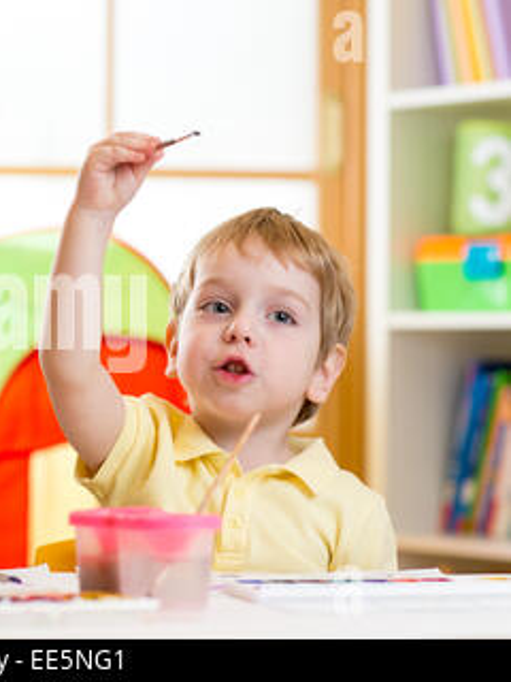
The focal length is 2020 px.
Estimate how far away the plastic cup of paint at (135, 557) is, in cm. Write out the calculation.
Opposite edges: (75, 549), (212, 562)
Physical span ≈ 7.6 cm
Span in pixels = √((212 - 75)² + (562 - 549)²) = 138 px
Distance from the camera = focal length · physical span / span in pixels = 2020 · 7.6 / 138 = 111.2 cm
